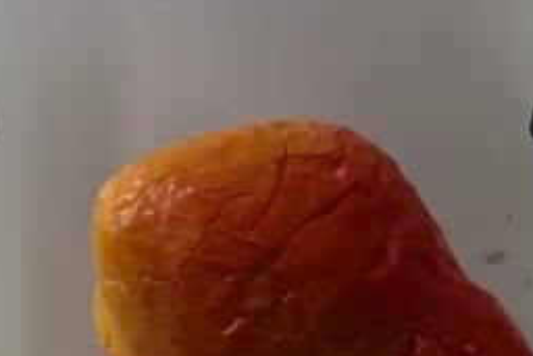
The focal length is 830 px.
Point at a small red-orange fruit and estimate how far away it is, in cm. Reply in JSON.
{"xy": [315, 286], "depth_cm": 11.4}
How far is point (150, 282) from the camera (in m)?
0.118
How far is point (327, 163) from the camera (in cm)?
12.1
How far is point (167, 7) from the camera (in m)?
0.191
